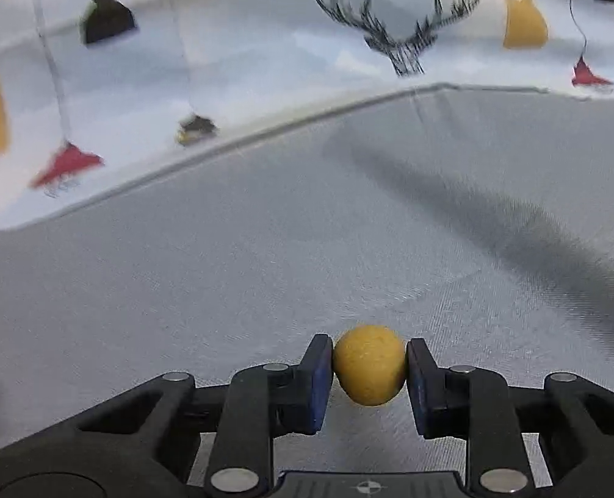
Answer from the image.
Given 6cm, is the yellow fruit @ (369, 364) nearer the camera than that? No
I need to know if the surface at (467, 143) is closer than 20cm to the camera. No
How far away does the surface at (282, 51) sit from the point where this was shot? The camera's distance to the surface at (282, 51) comes out to 42.5cm.
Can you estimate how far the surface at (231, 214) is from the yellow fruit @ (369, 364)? The yellow fruit @ (369, 364) and the surface at (231, 214) are 20.9cm apart.
